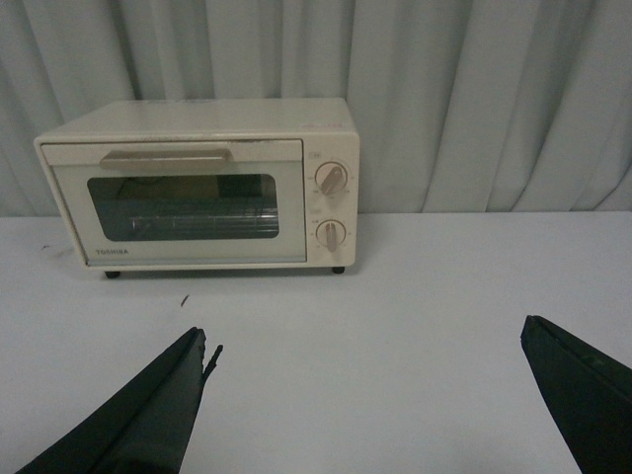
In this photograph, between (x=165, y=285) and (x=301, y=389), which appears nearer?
(x=301, y=389)

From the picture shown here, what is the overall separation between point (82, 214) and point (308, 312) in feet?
0.969

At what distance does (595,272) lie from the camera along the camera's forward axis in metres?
0.561

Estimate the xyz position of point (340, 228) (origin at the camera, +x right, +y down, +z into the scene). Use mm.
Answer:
(29, -16, 483)

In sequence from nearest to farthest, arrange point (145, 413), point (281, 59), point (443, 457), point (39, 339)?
point (145, 413), point (443, 457), point (39, 339), point (281, 59)

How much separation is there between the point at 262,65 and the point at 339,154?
219mm

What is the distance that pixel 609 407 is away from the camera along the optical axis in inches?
2.90

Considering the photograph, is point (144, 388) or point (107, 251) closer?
point (144, 388)

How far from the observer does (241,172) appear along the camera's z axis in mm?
441

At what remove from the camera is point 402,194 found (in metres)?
0.663

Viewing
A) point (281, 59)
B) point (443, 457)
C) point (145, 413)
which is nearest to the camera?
point (145, 413)

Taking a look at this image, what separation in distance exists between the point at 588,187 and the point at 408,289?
39.4 centimetres

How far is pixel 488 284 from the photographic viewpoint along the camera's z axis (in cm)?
53.7

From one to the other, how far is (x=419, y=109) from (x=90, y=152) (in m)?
0.443

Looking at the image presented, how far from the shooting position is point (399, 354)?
430mm

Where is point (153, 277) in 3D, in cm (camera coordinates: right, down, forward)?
(-22.4, 5.0, 53.9)

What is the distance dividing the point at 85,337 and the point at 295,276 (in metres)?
0.262

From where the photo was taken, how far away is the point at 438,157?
61.7 centimetres

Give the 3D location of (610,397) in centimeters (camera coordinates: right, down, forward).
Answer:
(5.5, 2.9, 7.3)

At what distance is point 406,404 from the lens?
1.231 ft

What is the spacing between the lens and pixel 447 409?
37.0cm

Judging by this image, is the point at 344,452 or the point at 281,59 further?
the point at 281,59

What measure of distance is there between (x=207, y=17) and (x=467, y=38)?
1.121 feet
